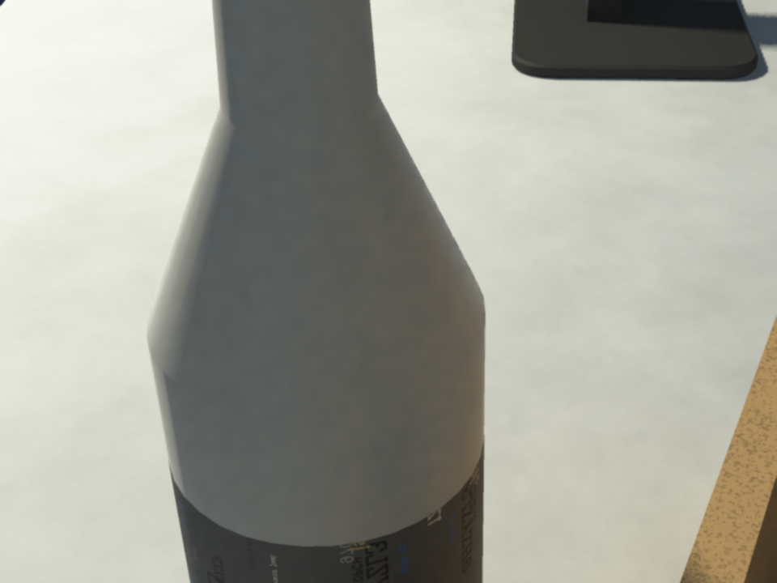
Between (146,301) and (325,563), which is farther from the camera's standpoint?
(146,301)

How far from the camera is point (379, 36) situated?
906 millimetres

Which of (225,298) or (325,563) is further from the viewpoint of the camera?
(325,563)

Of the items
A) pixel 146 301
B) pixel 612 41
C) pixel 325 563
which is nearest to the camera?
pixel 325 563

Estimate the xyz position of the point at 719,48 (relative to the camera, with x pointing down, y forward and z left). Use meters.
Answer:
(-0.169, 0.836, -0.232)

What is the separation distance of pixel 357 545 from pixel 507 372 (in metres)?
0.301

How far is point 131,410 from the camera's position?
1.768 ft

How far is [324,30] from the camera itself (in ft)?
0.719

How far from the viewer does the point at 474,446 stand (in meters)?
0.273

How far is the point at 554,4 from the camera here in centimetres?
92.1

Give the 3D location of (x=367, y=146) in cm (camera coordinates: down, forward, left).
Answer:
(-2.8, 23.4, 0.4)

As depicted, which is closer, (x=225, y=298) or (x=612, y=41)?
(x=225, y=298)

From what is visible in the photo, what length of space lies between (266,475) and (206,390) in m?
0.022

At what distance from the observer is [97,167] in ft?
2.428

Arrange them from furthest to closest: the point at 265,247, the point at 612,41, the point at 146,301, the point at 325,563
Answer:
1. the point at 612,41
2. the point at 146,301
3. the point at 325,563
4. the point at 265,247

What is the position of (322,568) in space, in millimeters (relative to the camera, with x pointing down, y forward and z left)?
(60, 261, 14)

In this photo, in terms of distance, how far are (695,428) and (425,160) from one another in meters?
0.280

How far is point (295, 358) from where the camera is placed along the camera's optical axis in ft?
0.774

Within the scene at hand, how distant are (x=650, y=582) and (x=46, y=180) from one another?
453 mm

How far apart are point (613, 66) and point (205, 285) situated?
2.060 feet

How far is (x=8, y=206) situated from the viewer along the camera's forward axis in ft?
2.302

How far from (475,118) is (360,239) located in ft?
1.831

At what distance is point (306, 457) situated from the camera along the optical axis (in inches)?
9.61
